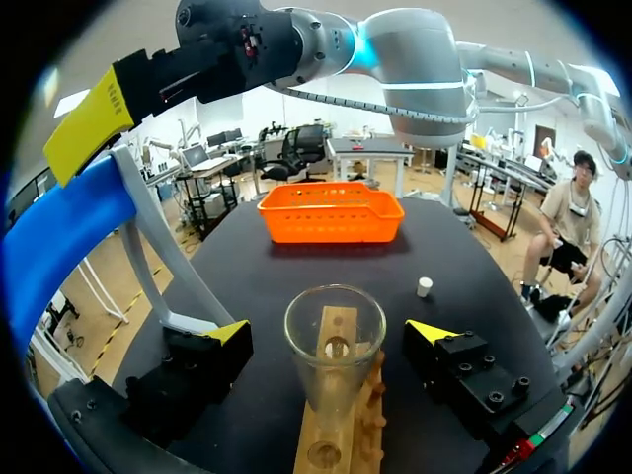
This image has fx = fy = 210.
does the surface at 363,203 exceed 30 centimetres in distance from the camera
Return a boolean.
true
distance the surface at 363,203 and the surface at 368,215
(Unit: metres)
0.144 metres
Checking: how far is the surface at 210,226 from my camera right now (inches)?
82.8 inches
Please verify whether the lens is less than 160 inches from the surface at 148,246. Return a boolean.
true
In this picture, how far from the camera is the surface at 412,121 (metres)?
0.179 metres
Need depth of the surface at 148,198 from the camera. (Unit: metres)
0.141 metres
